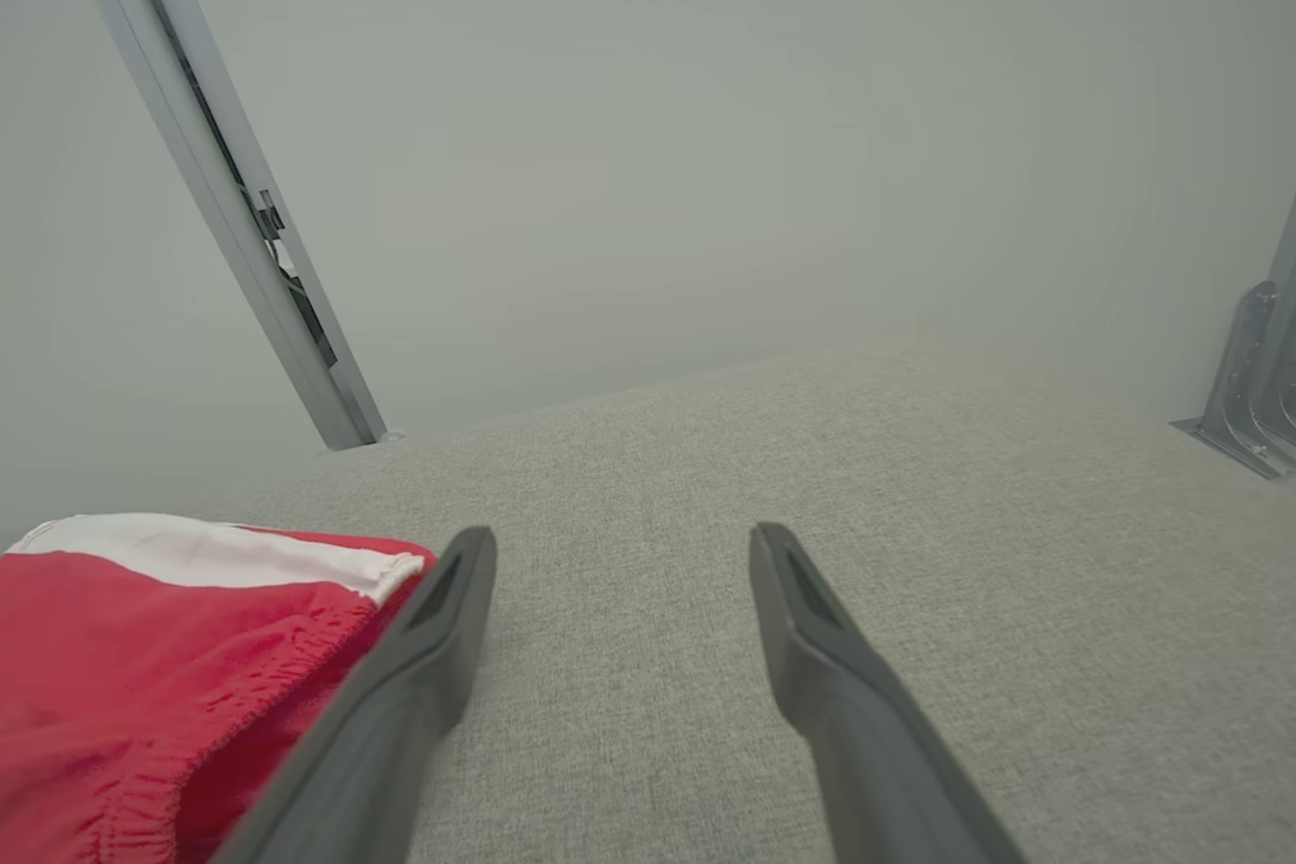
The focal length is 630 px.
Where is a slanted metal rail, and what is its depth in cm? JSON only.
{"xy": [232, 209], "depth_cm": 56.2}
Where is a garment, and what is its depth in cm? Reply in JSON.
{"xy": [54, 693], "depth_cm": 20.2}
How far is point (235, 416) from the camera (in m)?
0.66
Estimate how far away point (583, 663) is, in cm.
19.7
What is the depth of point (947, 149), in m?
0.56
